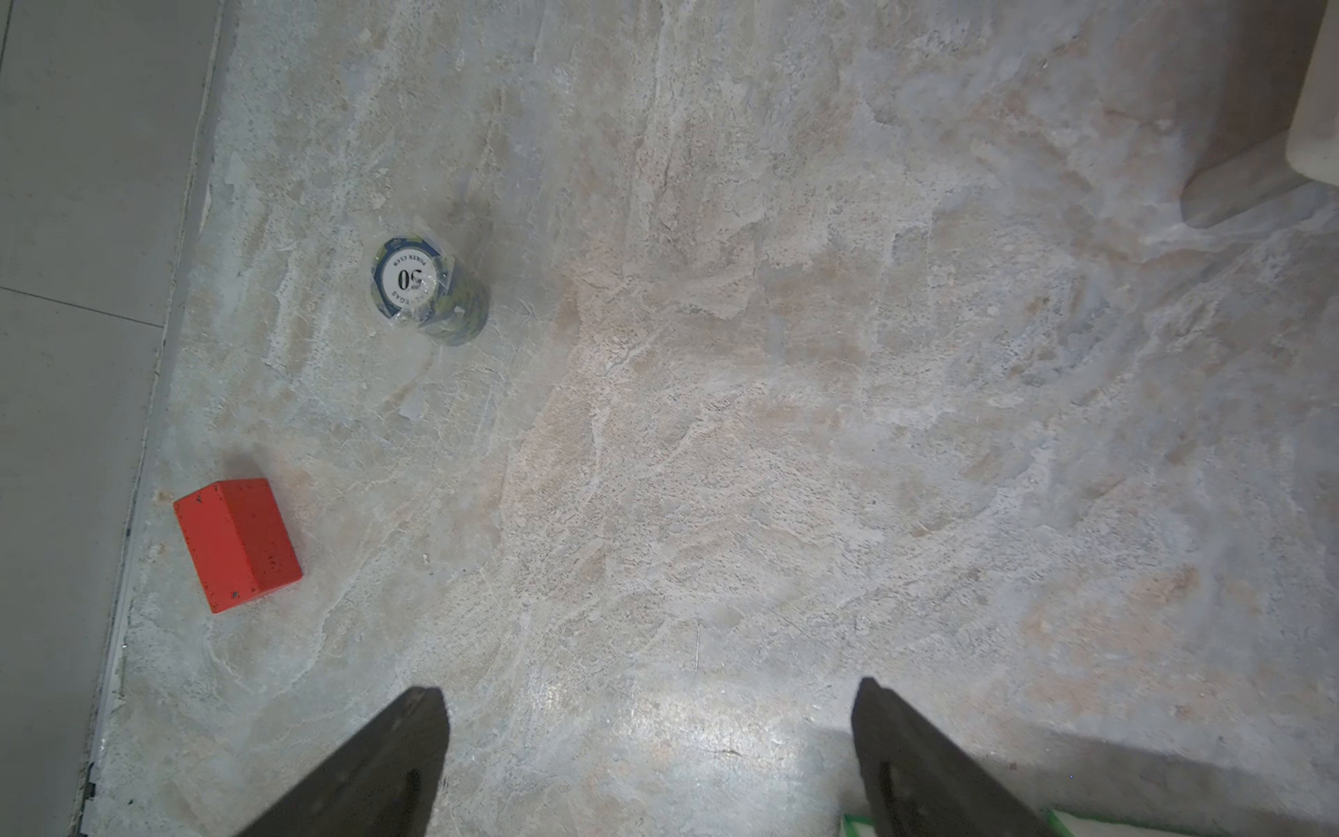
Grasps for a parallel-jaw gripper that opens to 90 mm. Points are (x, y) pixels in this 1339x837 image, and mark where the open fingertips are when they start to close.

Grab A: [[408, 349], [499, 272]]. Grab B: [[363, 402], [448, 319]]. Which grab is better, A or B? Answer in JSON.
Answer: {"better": "A", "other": "finger_hits_object"}

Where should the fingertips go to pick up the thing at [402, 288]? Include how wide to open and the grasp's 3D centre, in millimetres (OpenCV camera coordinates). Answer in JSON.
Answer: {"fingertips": [[414, 356], [478, 234]], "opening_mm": 66, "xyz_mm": [-105, -68, 238]}

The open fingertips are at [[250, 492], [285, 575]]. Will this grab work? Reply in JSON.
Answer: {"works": false, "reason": "too_narrow"}

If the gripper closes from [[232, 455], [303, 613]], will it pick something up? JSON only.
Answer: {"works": true}

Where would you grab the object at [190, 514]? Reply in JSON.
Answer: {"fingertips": [[222, 471], [285, 613]]}

